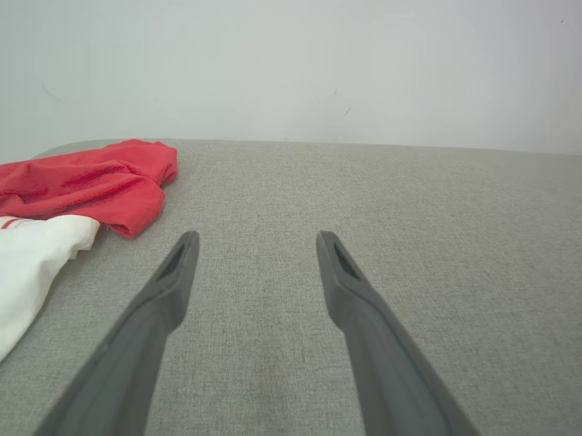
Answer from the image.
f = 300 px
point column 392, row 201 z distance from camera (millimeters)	303
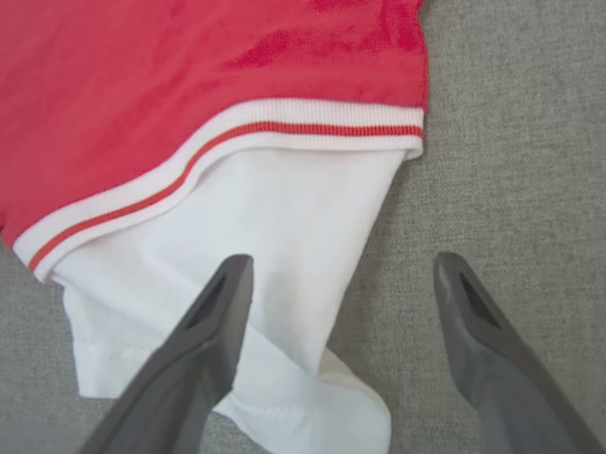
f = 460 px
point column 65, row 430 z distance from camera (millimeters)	177
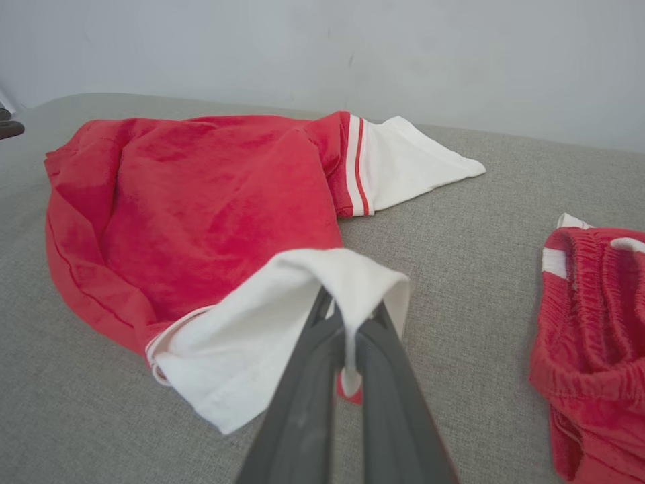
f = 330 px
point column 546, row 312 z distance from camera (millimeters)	159
